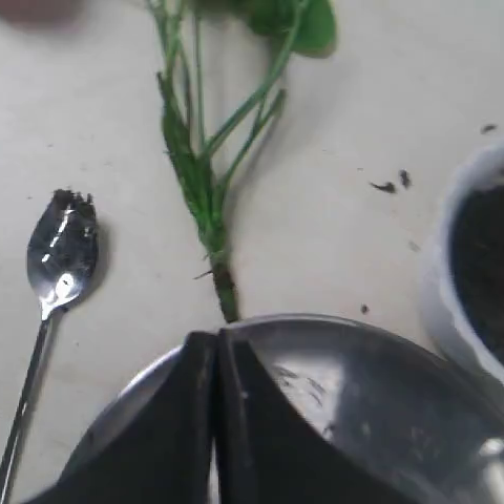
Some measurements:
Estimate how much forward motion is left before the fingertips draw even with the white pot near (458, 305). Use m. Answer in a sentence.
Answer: Along the gripper's pointing direction, the white pot near (458, 305) lies ahead of the fingertips by 0.088 metres.
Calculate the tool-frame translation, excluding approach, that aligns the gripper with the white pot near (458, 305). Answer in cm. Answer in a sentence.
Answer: The alignment correction needed for the white pot near (458, 305) in the end effector's frame is 10.0 centimetres to the right and 3.3 centimetres down.
